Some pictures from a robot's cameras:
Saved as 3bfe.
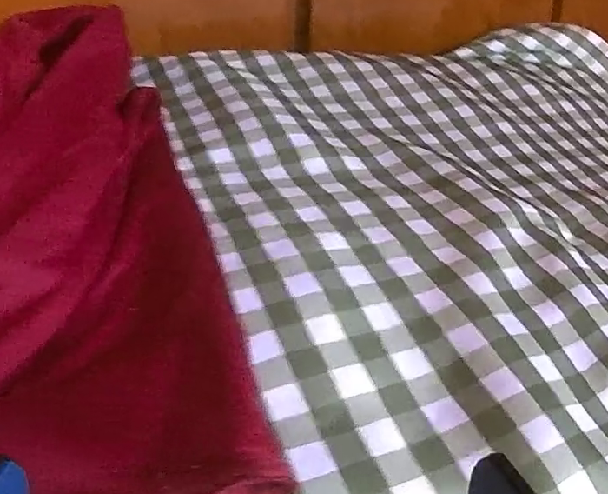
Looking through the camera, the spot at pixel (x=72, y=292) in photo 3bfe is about 0.227m away.
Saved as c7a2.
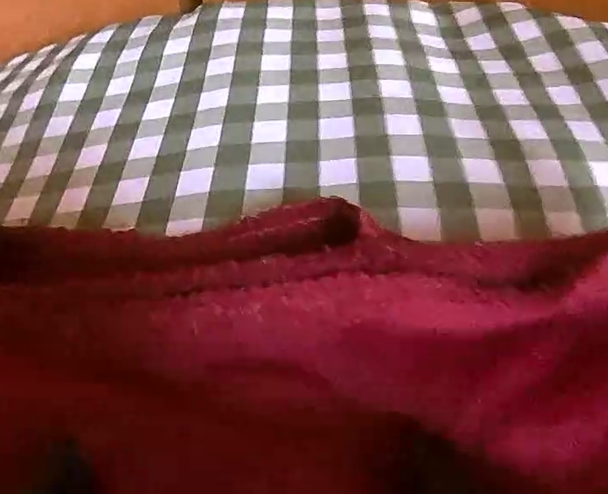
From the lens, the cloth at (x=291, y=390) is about 0.132m away.
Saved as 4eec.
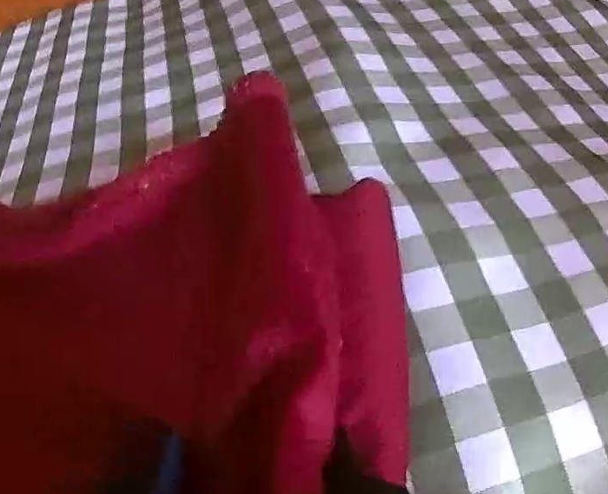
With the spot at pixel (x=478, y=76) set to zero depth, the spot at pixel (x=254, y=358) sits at -0.142m.
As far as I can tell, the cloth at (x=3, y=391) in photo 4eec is 0.147m from the camera.
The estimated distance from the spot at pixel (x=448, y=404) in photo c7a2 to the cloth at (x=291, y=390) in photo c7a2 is 0.040m.
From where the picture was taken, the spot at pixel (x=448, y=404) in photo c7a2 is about 0.125m away.
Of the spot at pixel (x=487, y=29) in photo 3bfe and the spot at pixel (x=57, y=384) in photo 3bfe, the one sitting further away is the spot at pixel (x=487, y=29) in photo 3bfe.
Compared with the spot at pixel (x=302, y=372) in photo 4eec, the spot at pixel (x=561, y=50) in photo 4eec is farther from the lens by 0.167m.
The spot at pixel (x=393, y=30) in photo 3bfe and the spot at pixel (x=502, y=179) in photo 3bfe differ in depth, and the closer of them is the spot at pixel (x=502, y=179) in photo 3bfe.
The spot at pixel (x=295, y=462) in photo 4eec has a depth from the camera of 0.106m.
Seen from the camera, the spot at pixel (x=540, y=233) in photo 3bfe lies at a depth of 0.317m.
